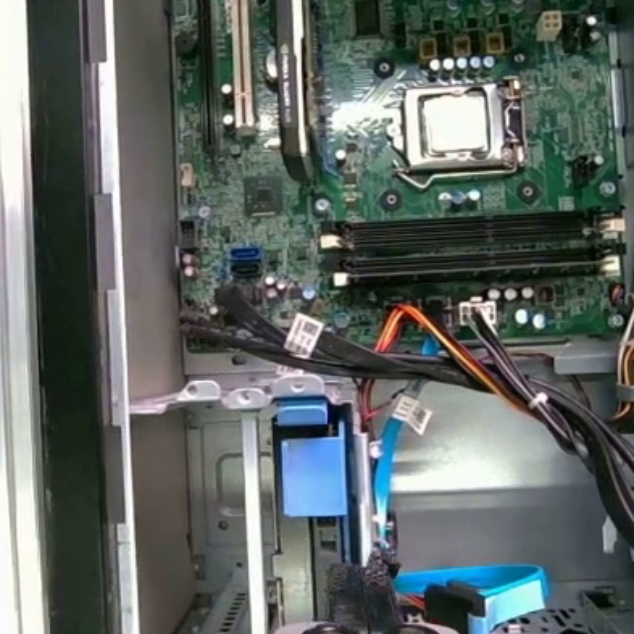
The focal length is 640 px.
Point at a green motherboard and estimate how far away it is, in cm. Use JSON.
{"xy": [397, 131], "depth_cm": 35.4}
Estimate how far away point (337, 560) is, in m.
0.218
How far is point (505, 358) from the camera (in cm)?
30.0
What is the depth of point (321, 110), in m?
0.358
